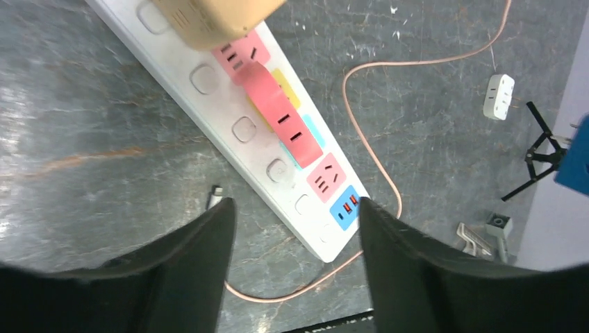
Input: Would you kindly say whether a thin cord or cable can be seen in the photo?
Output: Yes, a thin cable is visible.
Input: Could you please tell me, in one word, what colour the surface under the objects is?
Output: Grey
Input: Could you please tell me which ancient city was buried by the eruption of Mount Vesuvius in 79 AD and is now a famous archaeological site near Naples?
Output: The Roman city of Pompeii was buried by that eruption.
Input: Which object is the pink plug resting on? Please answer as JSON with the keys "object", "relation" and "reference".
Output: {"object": "pink plug", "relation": "on", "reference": "white power strip"}
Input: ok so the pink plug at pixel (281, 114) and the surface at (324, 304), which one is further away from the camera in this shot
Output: The surface at (324, 304)
